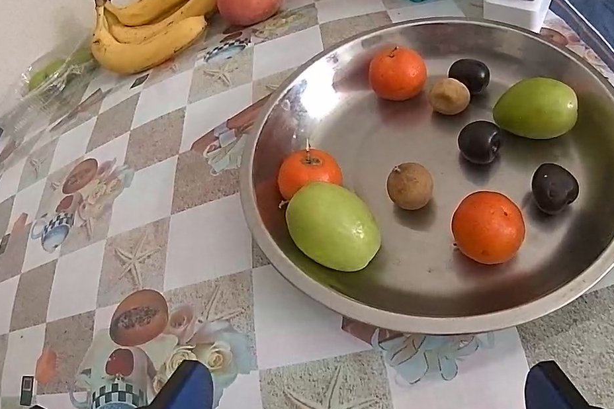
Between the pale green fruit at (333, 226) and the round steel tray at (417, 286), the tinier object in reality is the pale green fruit.
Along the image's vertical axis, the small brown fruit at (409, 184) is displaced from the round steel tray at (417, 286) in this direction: up.
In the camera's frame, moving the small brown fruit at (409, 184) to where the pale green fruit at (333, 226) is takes 3.8 centimetres to the left, 2.3 centimetres down and 1.9 centimetres back.
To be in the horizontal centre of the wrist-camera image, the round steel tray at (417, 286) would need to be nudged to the left.
